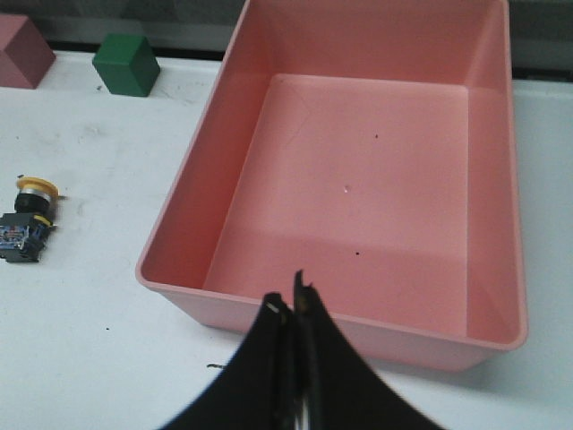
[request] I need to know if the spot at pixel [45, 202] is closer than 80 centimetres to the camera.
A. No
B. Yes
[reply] B
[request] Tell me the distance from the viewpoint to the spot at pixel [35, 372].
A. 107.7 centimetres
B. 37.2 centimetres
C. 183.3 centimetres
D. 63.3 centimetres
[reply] B
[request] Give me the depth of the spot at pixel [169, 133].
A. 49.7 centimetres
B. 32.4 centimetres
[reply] A
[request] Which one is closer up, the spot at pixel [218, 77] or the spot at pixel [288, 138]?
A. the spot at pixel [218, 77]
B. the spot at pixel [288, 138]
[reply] A
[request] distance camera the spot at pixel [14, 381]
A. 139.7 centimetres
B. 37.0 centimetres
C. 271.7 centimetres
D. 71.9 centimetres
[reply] B
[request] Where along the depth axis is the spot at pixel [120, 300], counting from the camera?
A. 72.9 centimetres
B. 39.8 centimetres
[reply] B
